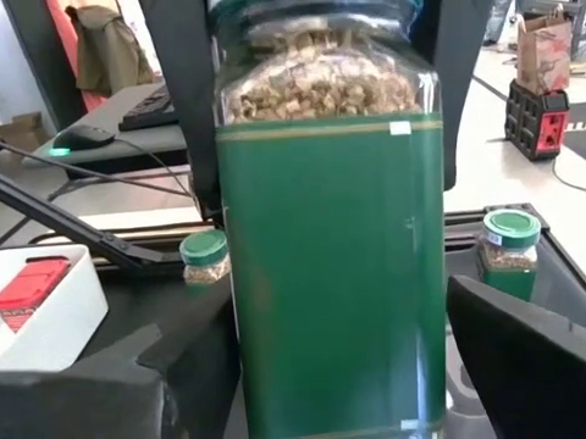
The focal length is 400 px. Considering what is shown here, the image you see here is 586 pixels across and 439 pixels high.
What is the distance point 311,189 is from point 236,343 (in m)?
0.044

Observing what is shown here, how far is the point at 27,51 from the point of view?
2.532 meters

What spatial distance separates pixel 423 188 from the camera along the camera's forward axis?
7.2 cm

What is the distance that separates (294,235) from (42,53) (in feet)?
10.590

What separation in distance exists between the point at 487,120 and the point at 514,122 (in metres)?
0.375

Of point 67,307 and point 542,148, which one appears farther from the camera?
point 542,148

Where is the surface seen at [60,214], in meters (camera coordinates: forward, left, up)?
(0.493, 0.281, 0.007)

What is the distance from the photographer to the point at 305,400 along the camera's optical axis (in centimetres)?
7.8

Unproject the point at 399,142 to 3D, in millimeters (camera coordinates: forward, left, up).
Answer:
(70, -19, 14)

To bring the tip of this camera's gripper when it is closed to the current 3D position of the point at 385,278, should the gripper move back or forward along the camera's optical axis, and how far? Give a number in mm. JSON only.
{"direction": "back", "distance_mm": 35}

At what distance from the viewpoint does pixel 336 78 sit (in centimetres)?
7.0

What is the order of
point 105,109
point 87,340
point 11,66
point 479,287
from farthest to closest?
point 11,66
point 105,109
point 87,340
point 479,287

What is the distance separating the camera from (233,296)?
0.269 ft

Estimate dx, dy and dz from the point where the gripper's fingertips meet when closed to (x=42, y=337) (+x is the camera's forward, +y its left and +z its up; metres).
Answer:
(0.264, 0.247, -0.089)

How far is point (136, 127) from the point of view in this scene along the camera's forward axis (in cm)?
85.3

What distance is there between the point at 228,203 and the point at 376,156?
0.095ft

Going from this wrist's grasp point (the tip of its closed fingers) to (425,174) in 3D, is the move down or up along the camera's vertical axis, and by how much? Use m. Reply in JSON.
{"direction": "up", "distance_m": 0.027}

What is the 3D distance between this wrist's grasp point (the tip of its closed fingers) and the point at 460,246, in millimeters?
348

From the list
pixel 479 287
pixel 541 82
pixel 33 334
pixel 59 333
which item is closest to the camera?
pixel 479 287

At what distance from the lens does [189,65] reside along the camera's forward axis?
81mm

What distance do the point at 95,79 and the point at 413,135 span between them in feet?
10.844

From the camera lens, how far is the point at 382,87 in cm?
7.0

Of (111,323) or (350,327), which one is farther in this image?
(111,323)

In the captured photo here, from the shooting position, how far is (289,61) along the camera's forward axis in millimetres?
71

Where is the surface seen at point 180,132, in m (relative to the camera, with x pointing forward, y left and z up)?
(0.817, 0.228, 0.177)

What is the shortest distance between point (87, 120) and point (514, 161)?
7.355 feet

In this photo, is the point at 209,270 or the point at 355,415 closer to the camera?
the point at 355,415
